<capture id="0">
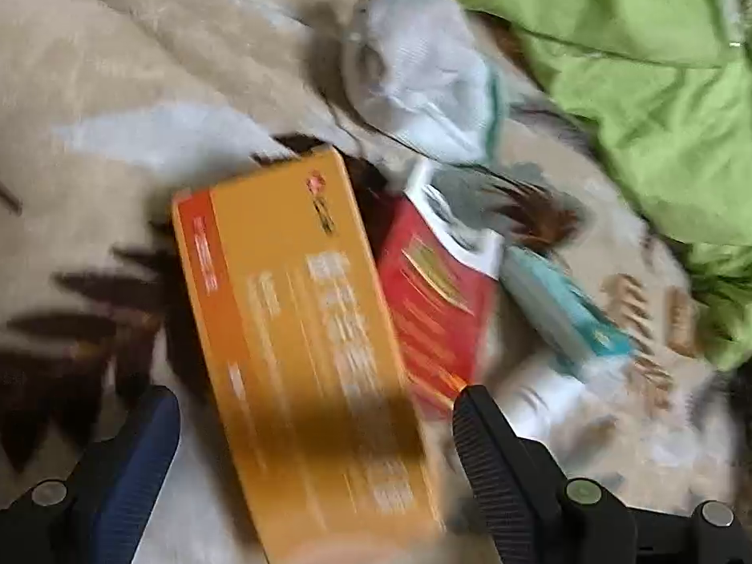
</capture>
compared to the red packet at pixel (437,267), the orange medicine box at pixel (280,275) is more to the left in this shot.
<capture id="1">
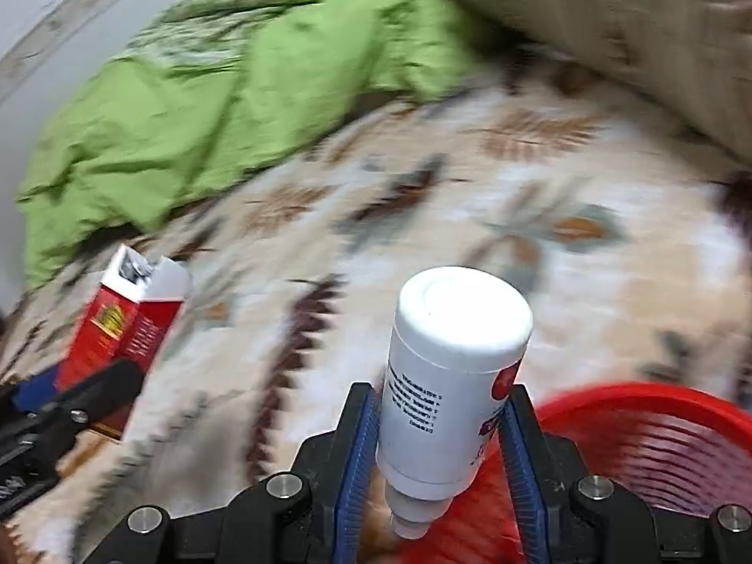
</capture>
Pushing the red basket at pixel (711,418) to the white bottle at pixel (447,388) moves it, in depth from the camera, closer
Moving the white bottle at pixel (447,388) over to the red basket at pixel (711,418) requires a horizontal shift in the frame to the right.
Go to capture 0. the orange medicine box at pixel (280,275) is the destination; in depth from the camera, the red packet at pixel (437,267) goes closer
